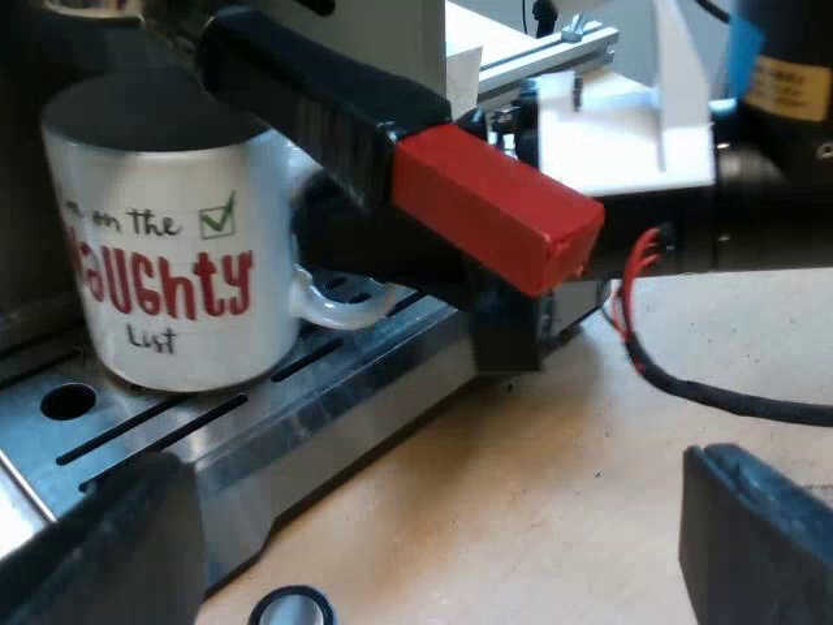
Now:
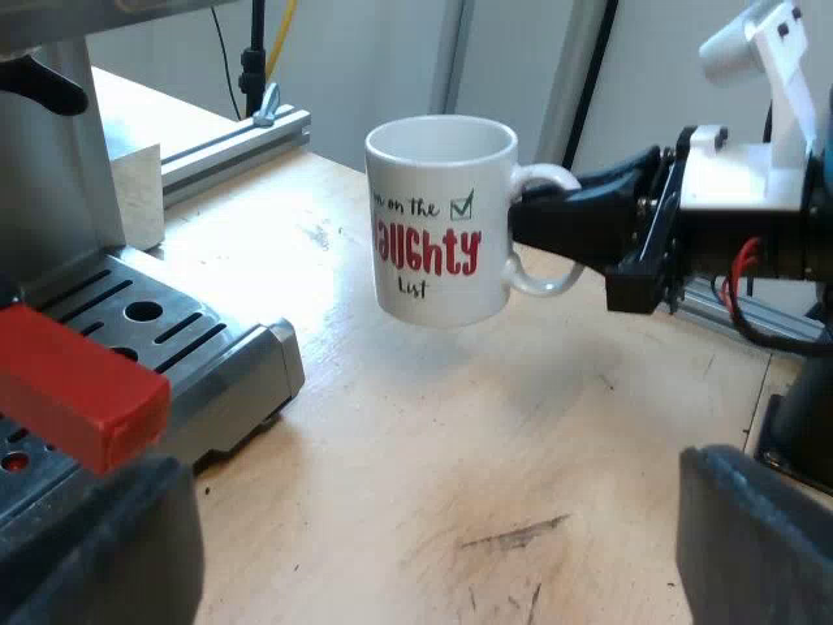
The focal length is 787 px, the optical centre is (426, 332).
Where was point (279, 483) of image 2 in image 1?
[580, 391]
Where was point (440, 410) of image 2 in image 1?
[755, 345]
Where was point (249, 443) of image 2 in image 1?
[550, 348]
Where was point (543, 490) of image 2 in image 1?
out of view
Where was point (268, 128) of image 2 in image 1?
[576, 43]
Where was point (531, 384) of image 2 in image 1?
out of view
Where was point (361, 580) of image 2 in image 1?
[666, 499]
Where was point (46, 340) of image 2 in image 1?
[483, 156]
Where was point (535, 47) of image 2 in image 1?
out of view
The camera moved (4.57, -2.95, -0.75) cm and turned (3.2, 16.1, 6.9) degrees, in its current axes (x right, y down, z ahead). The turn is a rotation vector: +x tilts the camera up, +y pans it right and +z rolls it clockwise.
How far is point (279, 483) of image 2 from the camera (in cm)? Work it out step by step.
In image 1: (580, 391)
Lens distortion: small
With the camera's turn undone = (580, 391) rotated by (-3.2, -16.1, -6.9) degrees = (366, 429)
Parallax in x = 366 - 279 = 87 px
Pixels from centre = 366 - 426 = -60 px
Depth = (focal length * move right - pixels from centre * move ahead) / parallax = (787 * 4.57 - (-60) * (-0.75)) / 87 = (3596.59 - 45) / 87 = 3551.59 / 87 = 40.8 cm
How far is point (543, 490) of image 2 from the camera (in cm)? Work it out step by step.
In image 1: out of view, so can't triangulate
Estimated depth ≈ 44.1 cm
